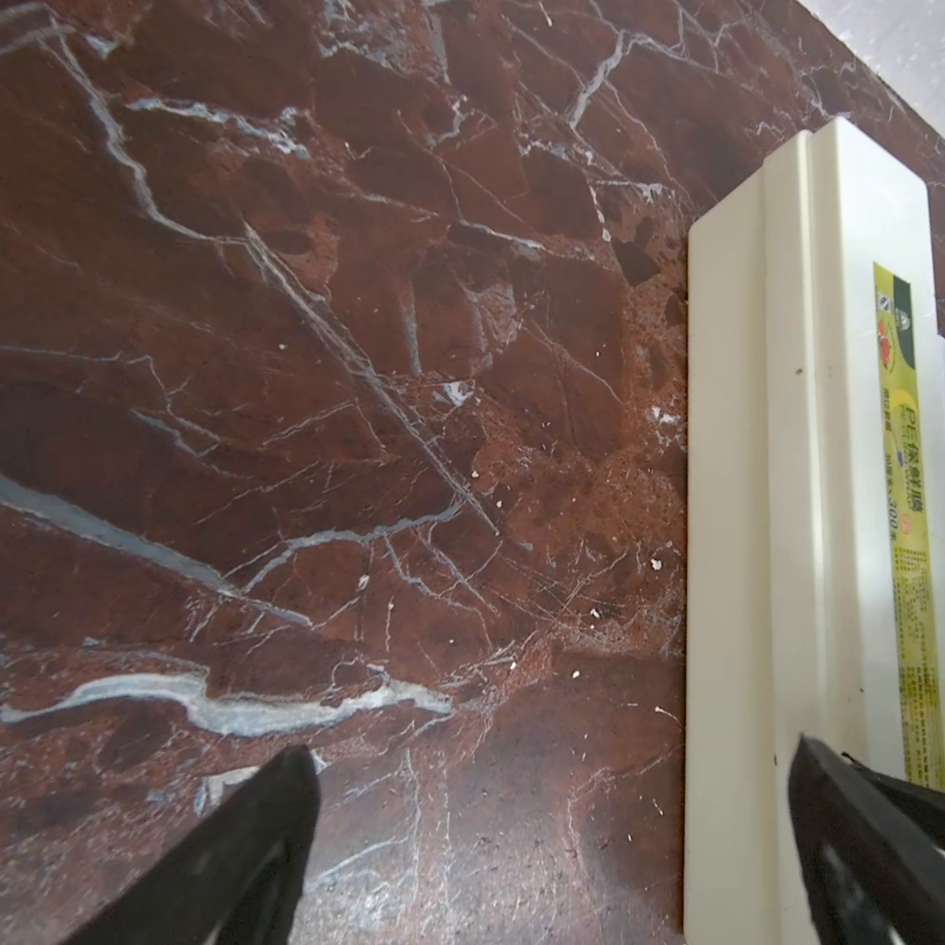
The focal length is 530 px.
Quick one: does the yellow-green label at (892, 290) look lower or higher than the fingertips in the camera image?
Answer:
higher
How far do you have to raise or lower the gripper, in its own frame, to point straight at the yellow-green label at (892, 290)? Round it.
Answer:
up by 5 cm
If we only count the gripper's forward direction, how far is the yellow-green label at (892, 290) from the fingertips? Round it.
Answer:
18 cm
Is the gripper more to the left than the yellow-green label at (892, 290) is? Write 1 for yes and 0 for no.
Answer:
1
